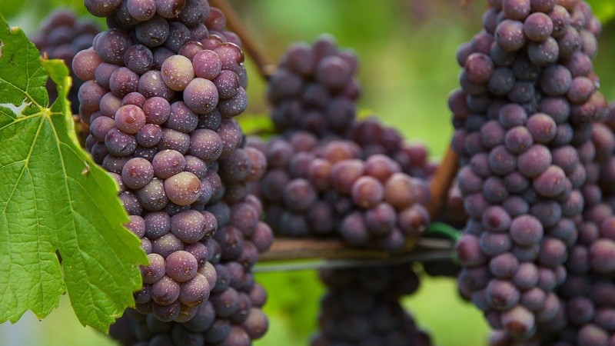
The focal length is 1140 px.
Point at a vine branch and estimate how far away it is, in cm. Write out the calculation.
Position in the image: (345, 254)
Opposite edges: (259, 257), (451, 251)
Size in the image = √((451 − 259)² + (257 − 251)²) = 192 px
True size ≈ 8.5 cm
Depth = focal length × true size ÷ size in the image = 1140 × 8.5 ÷ 192 = 50.5 cm
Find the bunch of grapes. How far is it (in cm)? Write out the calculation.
Position in the image: (339, 193)
Opposite edges: (248, 144), (428, 217)
Size in the image = √((428 − 248)² + (217 − 144)²) = 194 px
True size ≈ 8.5 cm
Depth = focal length × true size ÷ size in the image = 1140 × 8.5 ÷ 194 = 49.9 cm
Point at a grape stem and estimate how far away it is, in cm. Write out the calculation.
Position in the image: (442, 182)
Opposite edges: (431, 217), (453, 151)
Size in the image = √((453 − 431)² + (217 − 151)²) = 70 px
True size ≈ 3.0 cm
Depth = focal length × true size ÷ size in the image = 1140 × 3.0 ÷ 70 = 48.9 cm
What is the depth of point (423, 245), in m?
0.503
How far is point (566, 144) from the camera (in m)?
0.433
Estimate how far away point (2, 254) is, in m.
0.395
